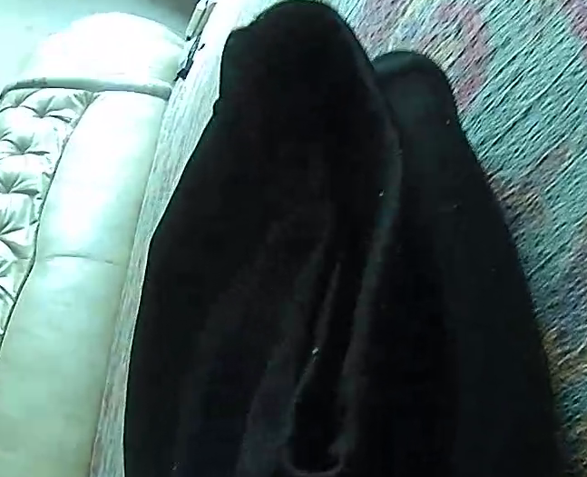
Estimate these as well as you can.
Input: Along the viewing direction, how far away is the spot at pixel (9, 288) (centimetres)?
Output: About 122.5 centimetres
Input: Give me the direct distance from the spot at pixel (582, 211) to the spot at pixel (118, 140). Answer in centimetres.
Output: About 151.0 centimetres
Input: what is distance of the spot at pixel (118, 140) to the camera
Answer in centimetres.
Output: About 149.8 centimetres
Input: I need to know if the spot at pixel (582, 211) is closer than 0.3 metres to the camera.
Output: Yes
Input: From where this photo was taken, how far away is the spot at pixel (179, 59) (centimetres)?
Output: About 172.2 centimetres
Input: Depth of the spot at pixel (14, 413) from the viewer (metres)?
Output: About 1.051 metres
